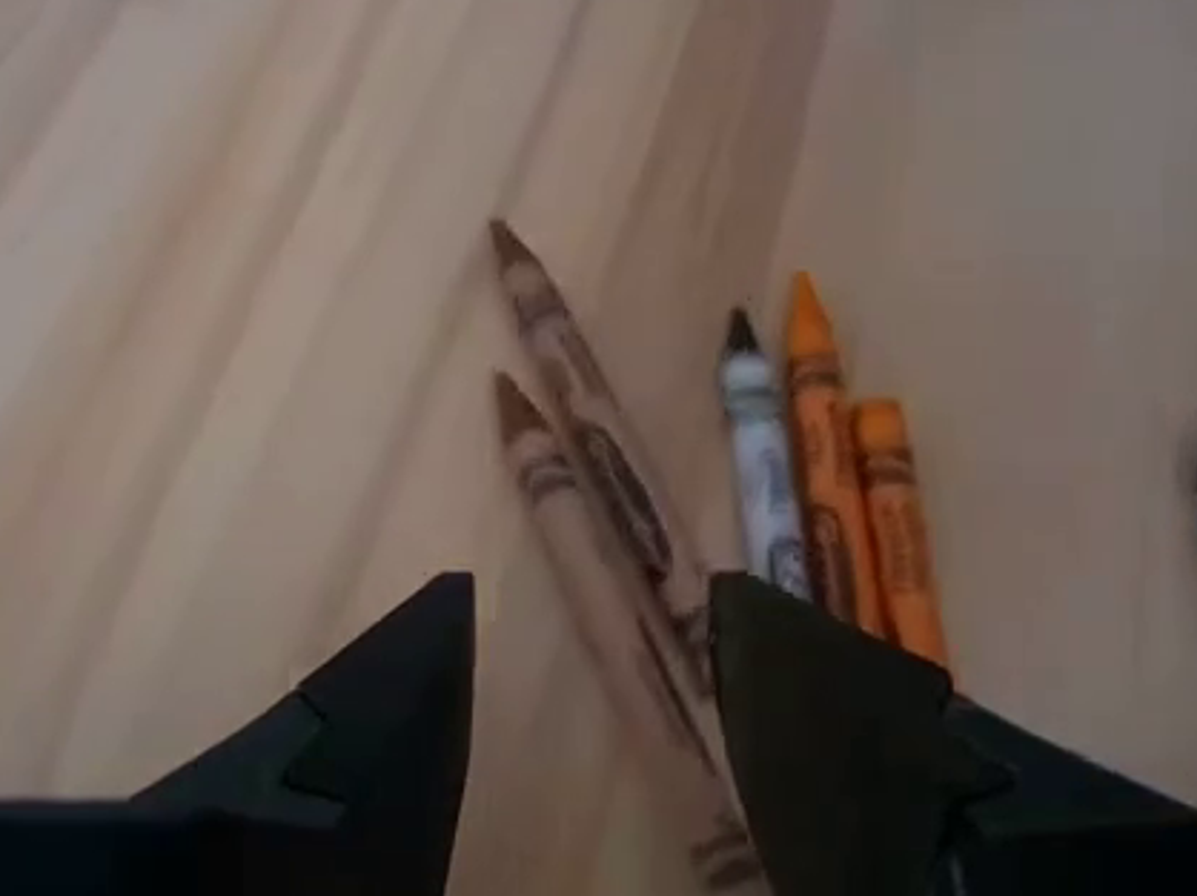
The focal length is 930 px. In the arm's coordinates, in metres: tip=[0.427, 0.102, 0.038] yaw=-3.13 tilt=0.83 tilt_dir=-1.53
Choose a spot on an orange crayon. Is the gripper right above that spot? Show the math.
Orange crayon: pixel (840, 548)
Where the gripper would land: (599, 688)
Offset right in the image ~ 0.036 m
Offset up in the image ~ 0.020 m
Image right, in the arm's axes = (cos(yaw), sin(yaw)) = (cos(-3.13), sin(-3.13)) = (-1.000, -0.012)
Image up, in the arm's axes = (-sin(yaw), cos(yaw)) = (0.012, -1.000)
Move = offset right * image right + offset up * image up = 0.036 * (-1.000, -0.012) + 0.020 * (0.012, -1.000) = (-0.036, -0.020) m
Goal = tip + move = (0.427, 0.102) + (-0.036, -0.020) = (0.391, 0.082) m
Distance to move = sqrt((-0.036)**2 + (-0.020)**2) = 0.041 m
Lined up (within 0.02 m)? 0.041 >= 0.02, so no
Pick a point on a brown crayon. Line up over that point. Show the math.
Brown crayon: pixel (611, 596)
Where the gripper would land: (599, 688)
Offset right in the image ~ 0.002 m
Offset up in the image ~ 0.014 m
Image right, in the arm's axes = (cos(yaw), sin(yaw)) = (cos(-3.13), sin(-3.13)) = (-1.000, -0.012)
Image up, in the arm's axes = (-sin(yaw), cos(yaw)) = (0.012, -1.000)
Move = offset right * image right + offset up * image up = 0.002 * (-1.000, -0.012) + 0.014 * (0.012, -1.000) = (-0.002, -0.014) m
Goal = tip + move = (0.427, 0.102) + (-0.002, -0.014) = (0.425, 0.088) m
Distance to move = sqrt((-0.002)**2 + (-0.014)**2) = 0.014 m
Lined up to begin with (within 0.02 m)? 0.014 < 0.02, so yes
